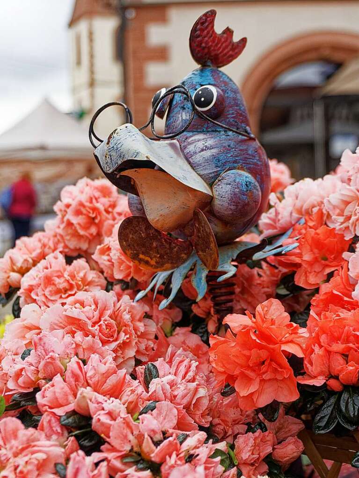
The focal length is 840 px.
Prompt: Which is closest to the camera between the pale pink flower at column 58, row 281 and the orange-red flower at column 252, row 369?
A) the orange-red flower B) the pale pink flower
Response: A) the orange-red flower

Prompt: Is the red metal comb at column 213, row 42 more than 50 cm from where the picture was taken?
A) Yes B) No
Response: A) Yes

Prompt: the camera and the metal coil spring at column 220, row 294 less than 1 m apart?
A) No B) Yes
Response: B) Yes

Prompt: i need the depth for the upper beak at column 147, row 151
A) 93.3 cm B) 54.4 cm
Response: B) 54.4 cm

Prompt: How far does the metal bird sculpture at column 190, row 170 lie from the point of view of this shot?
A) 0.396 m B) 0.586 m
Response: B) 0.586 m

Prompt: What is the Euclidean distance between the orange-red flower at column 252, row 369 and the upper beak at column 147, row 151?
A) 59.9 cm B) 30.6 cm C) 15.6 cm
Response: C) 15.6 cm

